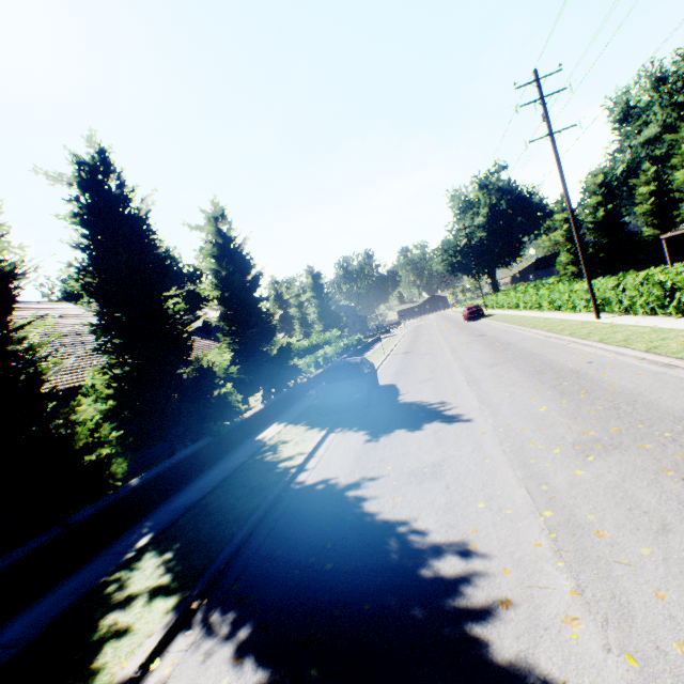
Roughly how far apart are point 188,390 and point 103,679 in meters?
8.35

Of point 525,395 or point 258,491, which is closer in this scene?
point 258,491

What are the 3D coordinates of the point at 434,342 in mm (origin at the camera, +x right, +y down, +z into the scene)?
(7256, 42, 26844)

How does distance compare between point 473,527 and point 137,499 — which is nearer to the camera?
point 473,527

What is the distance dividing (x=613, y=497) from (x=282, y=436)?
8.70m

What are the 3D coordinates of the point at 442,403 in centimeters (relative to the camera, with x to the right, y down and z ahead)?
(298, 181, 1009)

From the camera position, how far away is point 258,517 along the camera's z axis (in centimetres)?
607

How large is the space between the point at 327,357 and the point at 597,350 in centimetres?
1788

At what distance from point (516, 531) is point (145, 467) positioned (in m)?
12.7

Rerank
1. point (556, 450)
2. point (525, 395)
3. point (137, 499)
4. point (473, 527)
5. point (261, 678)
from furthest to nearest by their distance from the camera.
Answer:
point (525, 395), point (137, 499), point (556, 450), point (473, 527), point (261, 678)

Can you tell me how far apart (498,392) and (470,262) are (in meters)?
63.5

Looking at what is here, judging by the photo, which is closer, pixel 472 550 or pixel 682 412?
pixel 472 550

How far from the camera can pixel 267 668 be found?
3236 millimetres

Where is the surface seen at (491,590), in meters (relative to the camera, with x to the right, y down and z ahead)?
(1.48, 2.46, 3.39)

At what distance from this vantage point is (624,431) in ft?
18.6

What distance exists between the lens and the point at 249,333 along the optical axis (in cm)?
1633

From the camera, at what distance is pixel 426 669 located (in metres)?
2.82

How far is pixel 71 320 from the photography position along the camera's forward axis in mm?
15117

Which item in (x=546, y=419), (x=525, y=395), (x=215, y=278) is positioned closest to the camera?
(x=546, y=419)

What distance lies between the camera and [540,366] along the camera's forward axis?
11.2 metres

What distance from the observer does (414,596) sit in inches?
140

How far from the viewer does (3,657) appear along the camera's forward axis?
4.27m

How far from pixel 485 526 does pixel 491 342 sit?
16.1 m
